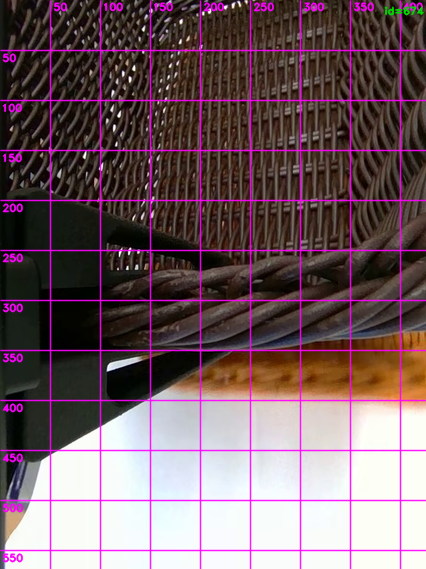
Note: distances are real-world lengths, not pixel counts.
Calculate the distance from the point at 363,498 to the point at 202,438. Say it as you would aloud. Twelve centimetres.
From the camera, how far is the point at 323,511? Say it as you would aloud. Twenty-six centimetres.
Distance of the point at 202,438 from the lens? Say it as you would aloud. Thirty centimetres.
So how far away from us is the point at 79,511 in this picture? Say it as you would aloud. Thirty-one centimetres.
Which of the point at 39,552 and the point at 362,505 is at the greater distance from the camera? The point at 39,552.
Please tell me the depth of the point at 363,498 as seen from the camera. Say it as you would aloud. Twenty-five centimetres.
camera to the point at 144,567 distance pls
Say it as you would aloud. Twenty-eight centimetres.
